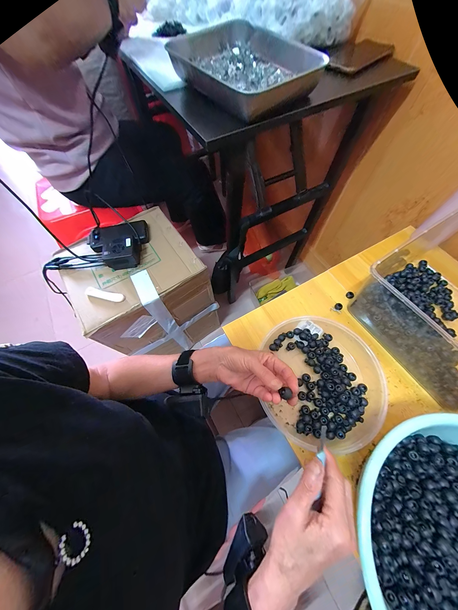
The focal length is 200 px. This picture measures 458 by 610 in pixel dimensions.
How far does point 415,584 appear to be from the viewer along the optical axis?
0.25 metres

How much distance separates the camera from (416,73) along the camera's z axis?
447mm

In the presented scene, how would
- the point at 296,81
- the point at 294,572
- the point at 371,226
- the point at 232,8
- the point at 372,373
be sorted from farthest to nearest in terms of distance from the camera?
the point at 371,226 → the point at 232,8 → the point at 372,373 → the point at 296,81 → the point at 294,572

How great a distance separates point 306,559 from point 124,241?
620mm

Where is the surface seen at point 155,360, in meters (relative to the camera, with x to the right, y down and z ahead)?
(-0.120, 0.091, 0.335)

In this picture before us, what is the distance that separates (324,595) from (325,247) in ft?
3.97

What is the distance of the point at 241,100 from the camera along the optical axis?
31.9cm

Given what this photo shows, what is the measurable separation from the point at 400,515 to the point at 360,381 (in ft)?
0.60

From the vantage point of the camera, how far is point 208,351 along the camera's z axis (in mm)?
322

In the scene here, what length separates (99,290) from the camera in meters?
0.50

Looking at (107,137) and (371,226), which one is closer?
(107,137)

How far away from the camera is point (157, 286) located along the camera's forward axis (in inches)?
20.60

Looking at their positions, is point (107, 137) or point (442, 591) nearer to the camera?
point (442, 591)

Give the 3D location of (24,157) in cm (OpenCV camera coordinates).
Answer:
(-118.7, -85.6, 118.9)

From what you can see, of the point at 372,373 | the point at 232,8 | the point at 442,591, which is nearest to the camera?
the point at 442,591

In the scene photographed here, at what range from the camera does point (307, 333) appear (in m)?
0.43

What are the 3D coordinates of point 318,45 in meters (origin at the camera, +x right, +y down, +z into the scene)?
(0.210, -0.612, 0.482)

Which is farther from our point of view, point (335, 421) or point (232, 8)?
point (232, 8)

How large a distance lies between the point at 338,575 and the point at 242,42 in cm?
147.0

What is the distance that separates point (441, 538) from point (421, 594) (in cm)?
6.9

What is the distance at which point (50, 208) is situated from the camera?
72.4cm

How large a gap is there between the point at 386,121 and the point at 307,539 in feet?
2.75

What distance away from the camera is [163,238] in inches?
22.96
